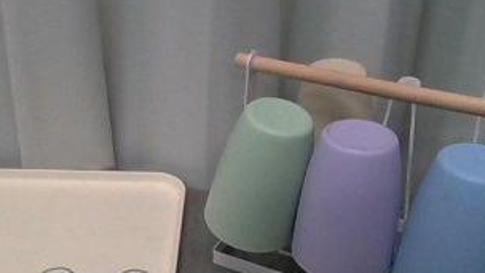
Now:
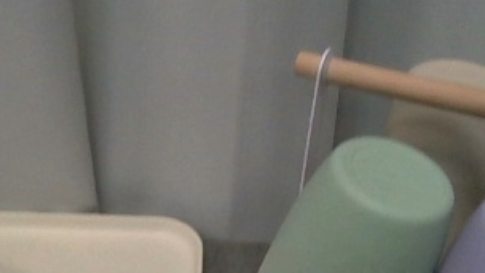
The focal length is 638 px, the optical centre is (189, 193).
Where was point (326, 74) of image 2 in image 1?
[252, 66]
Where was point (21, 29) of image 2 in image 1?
[67, 41]
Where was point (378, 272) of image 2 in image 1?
[271, 168]
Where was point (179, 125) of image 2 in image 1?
[170, 106]
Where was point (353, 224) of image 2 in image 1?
[256, 141]
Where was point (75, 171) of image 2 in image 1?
[100, 139]
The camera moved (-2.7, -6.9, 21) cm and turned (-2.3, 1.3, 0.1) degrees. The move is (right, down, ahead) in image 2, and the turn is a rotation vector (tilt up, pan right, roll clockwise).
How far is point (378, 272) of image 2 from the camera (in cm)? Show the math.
Match in image 1: (271, 168)
Lens distortion: small
Without the rotation = (271, 168) rotated by (2.3, -1.3, -0.1) degrees = (256, 142)
Disparity in y = 142 - 272 = -130 px
Pixels from centre = 142 - 193 = -51 px
Depth = (focal length * move down - pixels from centre * move ahead) / disparity = (638 * (-6.9) - (-51) * 21) / (-130) = (-4402.2 - (-1071)) / (-130) = -3331.2 / (-130) = 25.6 cm
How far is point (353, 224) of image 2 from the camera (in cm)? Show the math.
Match in image 1: (256, 141)
Lens distortion: small
Without the rotation = (256, 141) rotated by (2.3, -1.3, -0.1) degrees = (242, 115)
Disparity in x = 242 - 353 = -111 px
Pixels from centre = 242 - 189 = 53 px
Depth = (focal length * move right - pixels from centre * move ahead) / disparity = (638 * (-2.7) - 53 * 21) / (-111) = (-1722.6 - 1113) / (-111) = -2835.6 / (-111) = 25.5 cm
